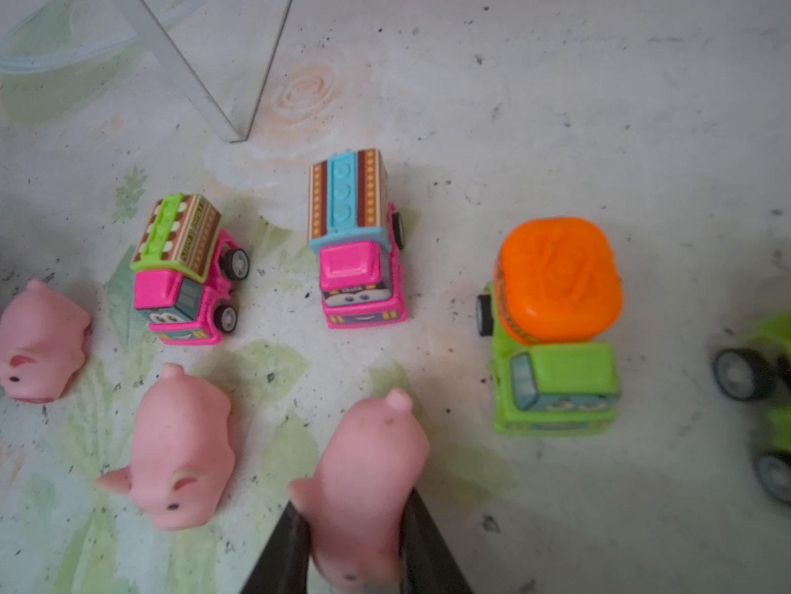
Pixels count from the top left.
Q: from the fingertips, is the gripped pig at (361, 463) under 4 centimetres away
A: yes
